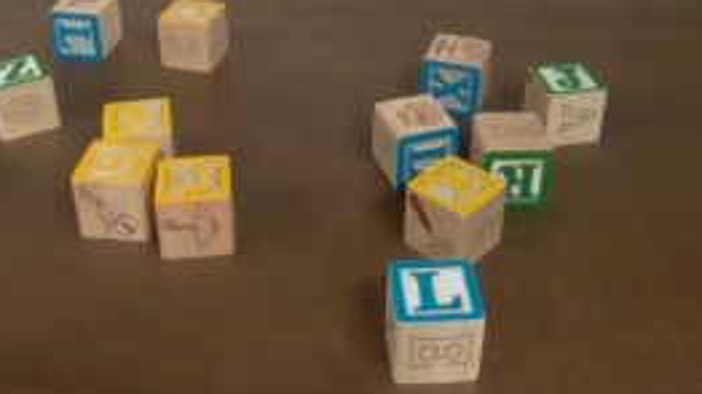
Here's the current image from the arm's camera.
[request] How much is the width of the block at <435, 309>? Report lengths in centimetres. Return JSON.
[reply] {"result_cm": 3.3}
